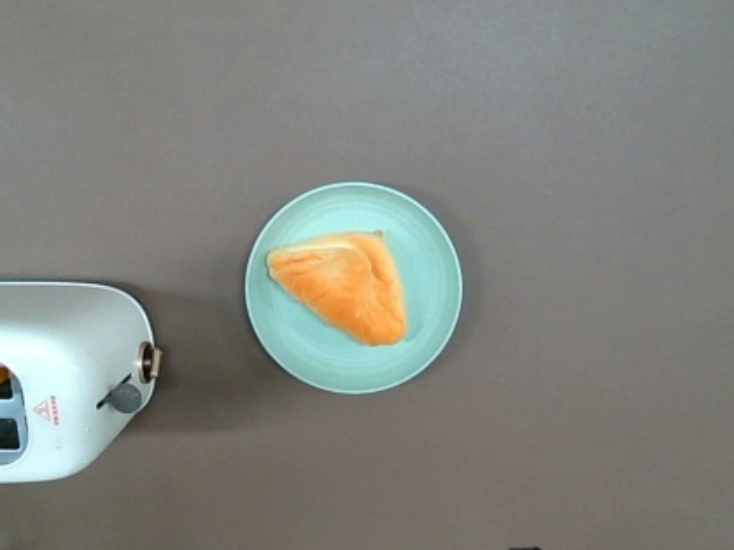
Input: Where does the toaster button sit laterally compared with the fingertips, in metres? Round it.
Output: left 0.18
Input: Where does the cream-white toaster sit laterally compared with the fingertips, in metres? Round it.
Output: left 0.22
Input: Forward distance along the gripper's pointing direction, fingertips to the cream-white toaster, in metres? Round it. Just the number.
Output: 0.34
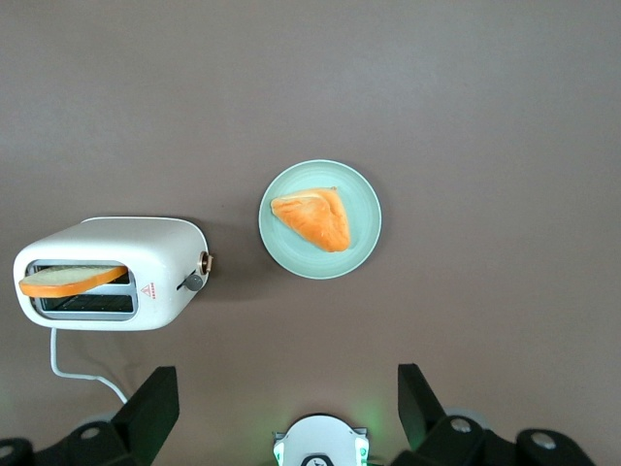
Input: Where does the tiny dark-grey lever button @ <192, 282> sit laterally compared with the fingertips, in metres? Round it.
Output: left 0.16
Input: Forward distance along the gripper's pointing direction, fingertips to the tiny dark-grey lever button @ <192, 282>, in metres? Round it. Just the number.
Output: 0.36
